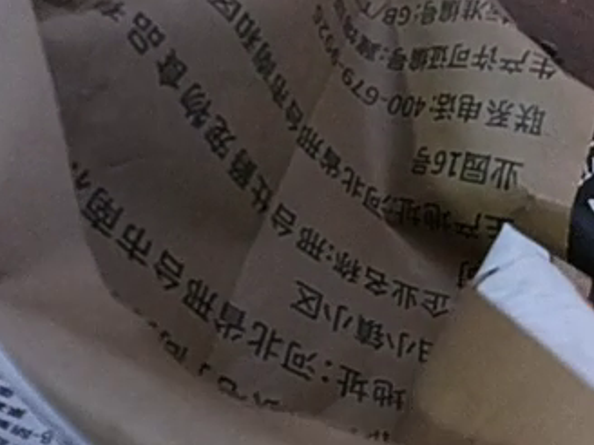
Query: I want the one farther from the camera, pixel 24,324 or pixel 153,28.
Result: pixel 153,28
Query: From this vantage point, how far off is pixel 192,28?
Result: approximately 9.8 centimeters
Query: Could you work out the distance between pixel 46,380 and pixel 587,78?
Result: approximately 20.0 centimeters
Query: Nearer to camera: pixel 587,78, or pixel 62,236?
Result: pixel 62,236
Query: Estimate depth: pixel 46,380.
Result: approximately 6.7 centimeters
